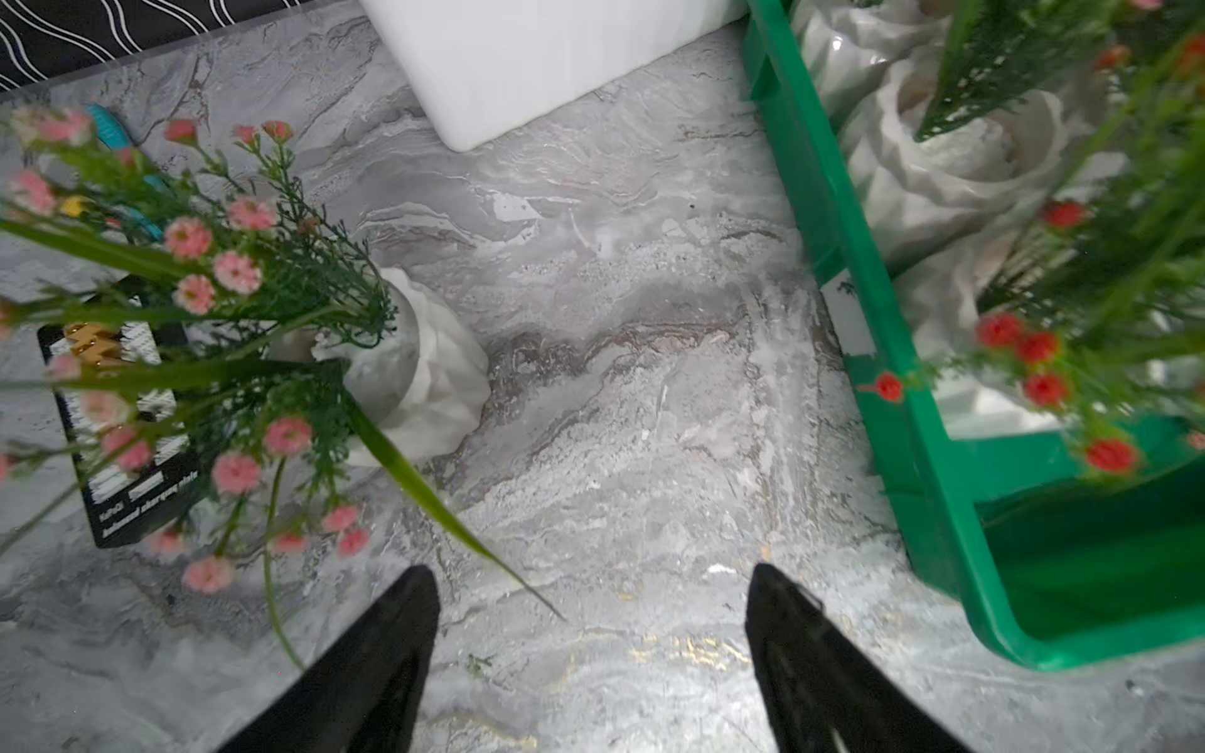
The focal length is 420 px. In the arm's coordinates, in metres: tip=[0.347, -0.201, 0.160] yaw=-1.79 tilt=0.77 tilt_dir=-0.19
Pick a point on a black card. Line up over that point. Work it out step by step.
Black card: at (132, 509)
Going straight down, the gripper lands at: (602, 536)
Gap right in the picture ≈ -0.259 m
Gap up in the picture ≈ 0.013 m
Picture right, in the arm's axes = (cos(yaw), sin(yaw)) = (cos(-1.79), sin(-1.79)) = (-0.217, -0.976)
Picture up, in the arm's axes = (-sin(yaw), cos(yaw)) = (0.976, -0.217)
Move = gap right · picture right + gap up · picture up = -0.259 · (-0.217, -0.976) + 0.013 · (0.976, -0.217) = (0.069, 0.250) m
Goal = tip + move = (0.347, -0.201) + (0.069, 0.250) = (0.416, 0.049) m
Distance to move = √(0.069² + 0.250²) = 0.259 m
Already lined up (within 0.02 m)? 0.259 ≥ 0.02, so no
